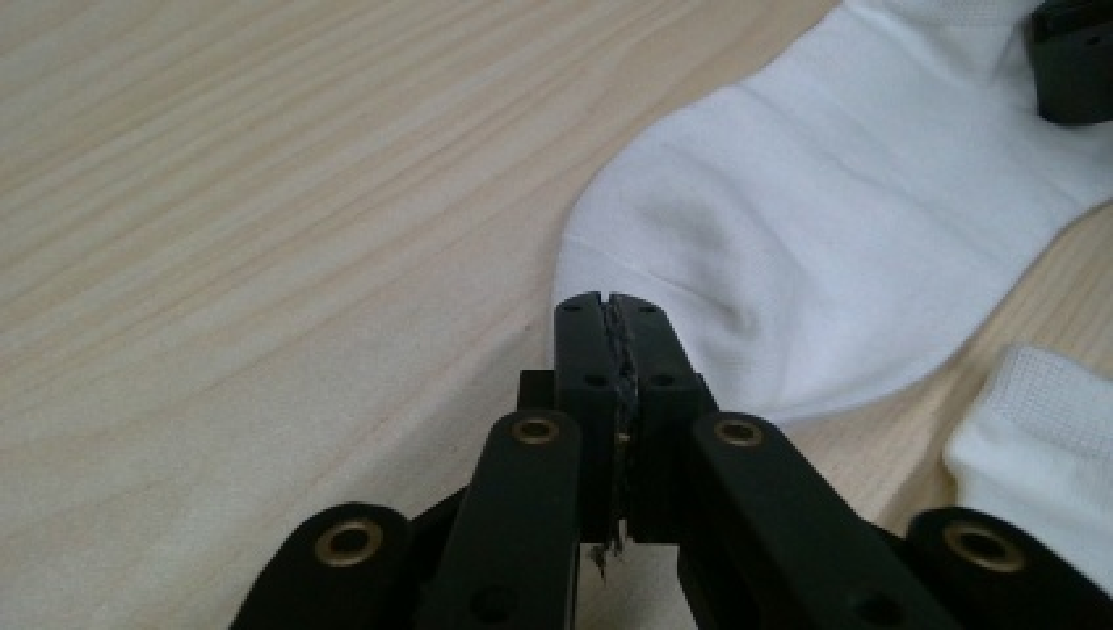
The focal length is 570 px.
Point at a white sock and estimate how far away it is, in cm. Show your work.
Location: (833, 208)
Edge pixels: (748, 80), (934, 366)
Size in the image = √((934 - 748)² + (366 - 80)²) = 341 px
Actual size ≈ 8.6 cm
Distance from the camera = focal length · actual size / size in the image = 570 · 8.6 / 341 = 14.4 cm
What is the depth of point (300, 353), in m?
0.111
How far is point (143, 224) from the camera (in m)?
0.121
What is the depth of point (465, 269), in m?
0.122
